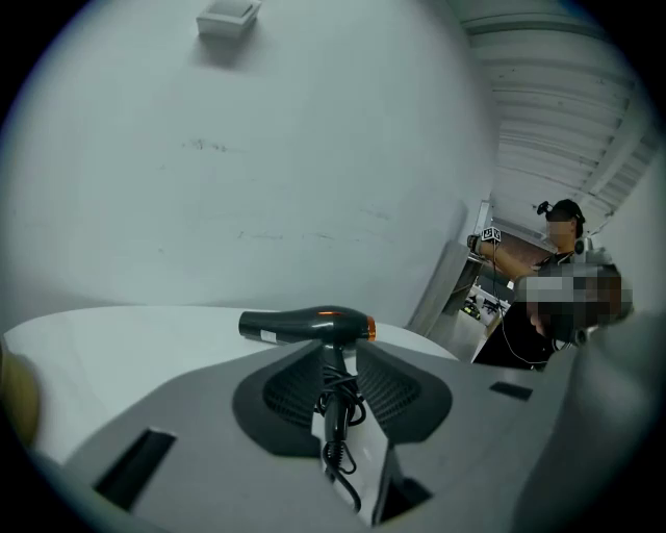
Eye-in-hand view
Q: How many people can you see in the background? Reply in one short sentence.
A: I can see two people in the background.
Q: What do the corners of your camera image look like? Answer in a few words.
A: Dark, with heavy fisheye vignetting.
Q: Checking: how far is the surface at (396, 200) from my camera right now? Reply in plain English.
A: The surface at (396, 200) appears at a camera distance of 45.7 centimeters.
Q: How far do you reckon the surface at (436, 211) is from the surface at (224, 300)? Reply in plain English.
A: The distance of the surface at (436, 211) from the surface at (224, 300) is about 82.8 centimeters.
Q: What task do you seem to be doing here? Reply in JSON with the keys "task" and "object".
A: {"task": "picking up or holding an object with the gripper", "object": "hair dryer"}
